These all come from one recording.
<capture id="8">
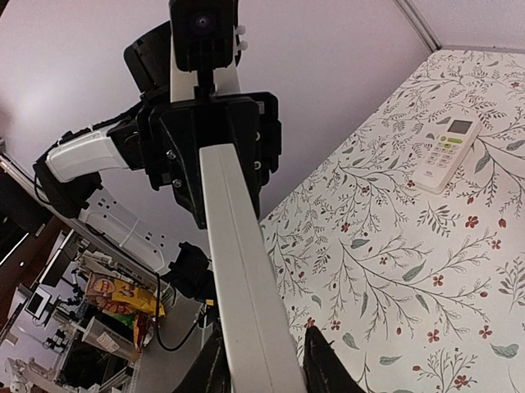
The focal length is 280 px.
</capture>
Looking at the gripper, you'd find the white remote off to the right in this shot.
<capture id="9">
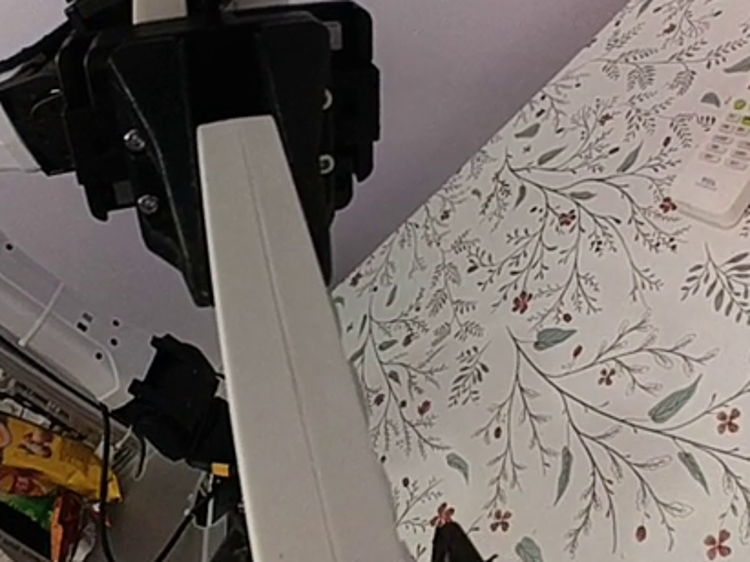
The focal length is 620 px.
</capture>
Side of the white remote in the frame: right.
